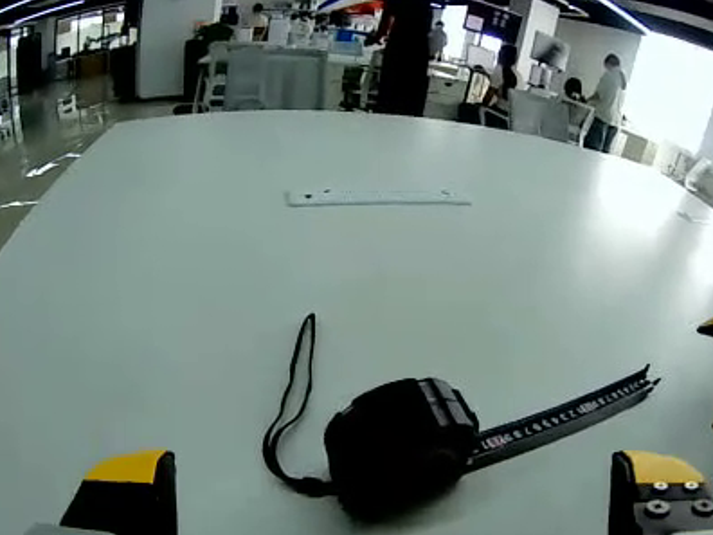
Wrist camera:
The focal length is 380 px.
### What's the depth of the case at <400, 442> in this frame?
Close to 16.7 cm.

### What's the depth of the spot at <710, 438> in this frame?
Close to 23.0 cm.

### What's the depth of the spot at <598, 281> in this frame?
Close to 45.1 cm.

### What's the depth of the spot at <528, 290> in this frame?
Close to 41.1 cm.

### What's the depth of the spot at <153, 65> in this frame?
Close to 407.8 cm.

